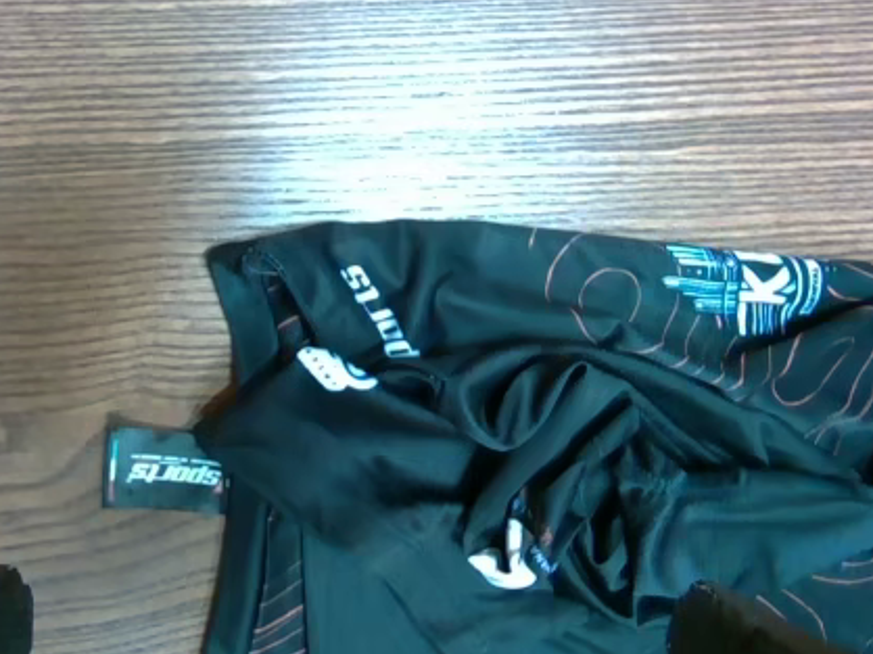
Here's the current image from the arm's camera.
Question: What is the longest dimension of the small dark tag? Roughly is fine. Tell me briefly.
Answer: Roughly 4 centimeters.

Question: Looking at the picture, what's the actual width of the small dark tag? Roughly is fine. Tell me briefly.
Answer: Something like 3 centimeters.

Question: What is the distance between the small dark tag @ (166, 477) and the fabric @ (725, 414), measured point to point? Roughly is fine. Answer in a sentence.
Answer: It's about 21 centimeters.

